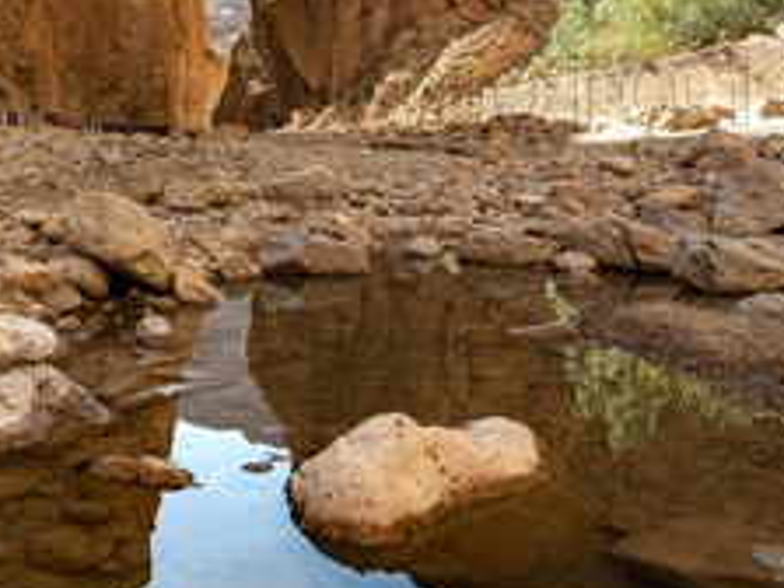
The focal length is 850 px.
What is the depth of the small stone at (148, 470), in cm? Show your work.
Edge pixels: (92, 461), (195, 483)
Physical span ≈ 36.4 cm
Span in pixels = √((195 - 92)² + (483 - 461)²) = 105 px
Distance from the camera = focal length · physical span / span in pixels = 850 · 36.4 / 105 = 294.7 cm
